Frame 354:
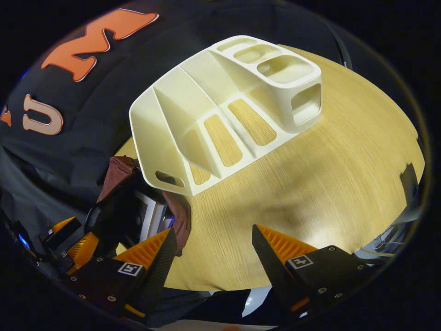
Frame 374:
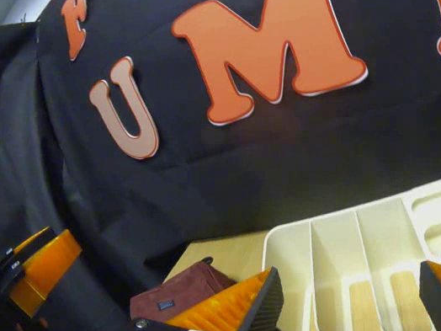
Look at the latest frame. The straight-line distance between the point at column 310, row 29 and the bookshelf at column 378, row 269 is 533 mm.
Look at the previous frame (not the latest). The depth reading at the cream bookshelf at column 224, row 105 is 367 mm.
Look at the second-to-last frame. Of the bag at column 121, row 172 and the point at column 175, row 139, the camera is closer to the point at column 175, row 139.
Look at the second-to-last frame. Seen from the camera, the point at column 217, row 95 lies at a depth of 342 mm.
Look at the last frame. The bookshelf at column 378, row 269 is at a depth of 416 mm.
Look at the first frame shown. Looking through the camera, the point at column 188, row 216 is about 306 mm away.
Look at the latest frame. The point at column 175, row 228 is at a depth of 935 mm.
